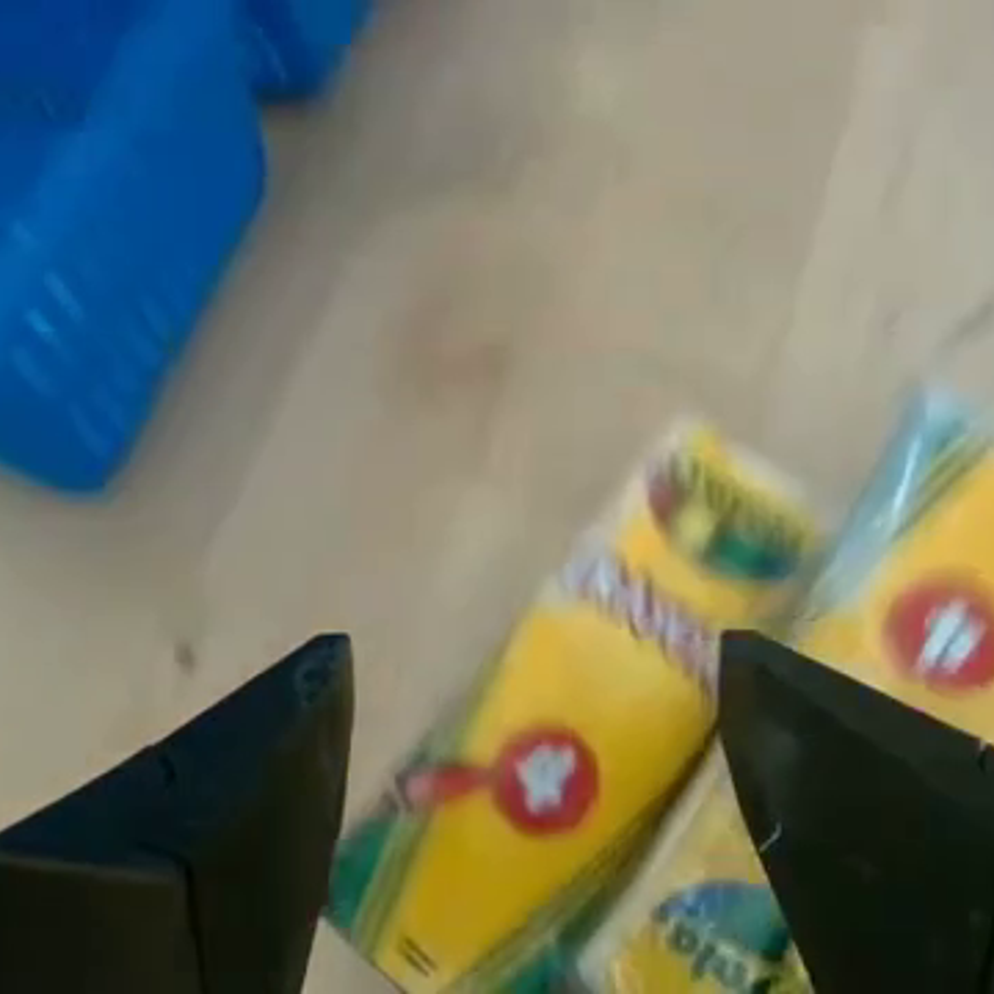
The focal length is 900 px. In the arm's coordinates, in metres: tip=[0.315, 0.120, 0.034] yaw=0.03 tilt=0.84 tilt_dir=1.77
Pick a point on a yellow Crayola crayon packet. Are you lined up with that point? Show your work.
Yellow Crayola crayon packet: pixel (523, 804)
Where the gripper would land if lowered straight down: (547, 709)
Error right in the image: about -0.004 m
Error up in the image: about -0.013 m
Image right, in the arm's axes = (cos(yaw), sin(yaw)) = (cos(0.03), sin(0.03)) = (1.000, 0.030)
Image up, in the arm's axes = (-sin(yaw), cos(yaw)) = (-0.030, 1.000)
Move = error right * image right + error up * image up = -0.004 * (1.000, 0.030) + (-0.013) * (-0.030, 1.000) = (-0.004, -0.013) m
New position = tip + move = (0.315, 0.120) + (-0.004, -0.013) = (0.311, 0.107) m
Distance to move = sqrt((-0.004)^2 + (-0.013)^2) = 0.014 m
Lined up (within 0.02 m)? 0.014 < 0.02, so yes
